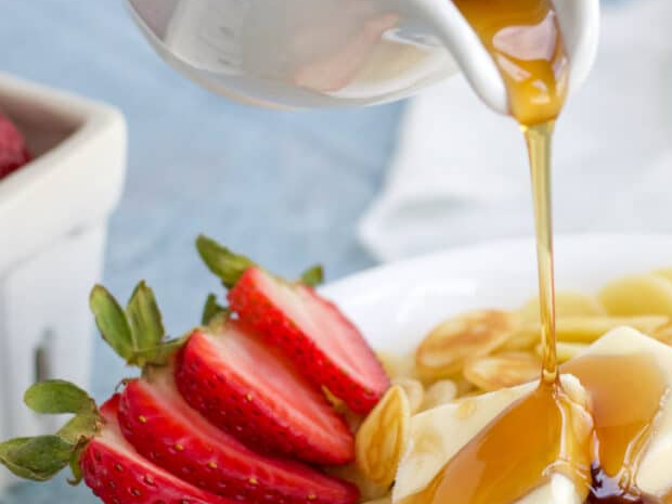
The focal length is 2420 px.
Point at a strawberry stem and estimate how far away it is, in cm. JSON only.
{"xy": [241, 262], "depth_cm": 46.9}
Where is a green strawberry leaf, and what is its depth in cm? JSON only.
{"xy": [112, 323], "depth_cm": 43.6}
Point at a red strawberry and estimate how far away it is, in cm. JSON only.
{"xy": [219, 452], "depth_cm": 42.6}
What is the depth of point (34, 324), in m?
0.49
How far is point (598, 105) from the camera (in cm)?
66.0
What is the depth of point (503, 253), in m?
0.50
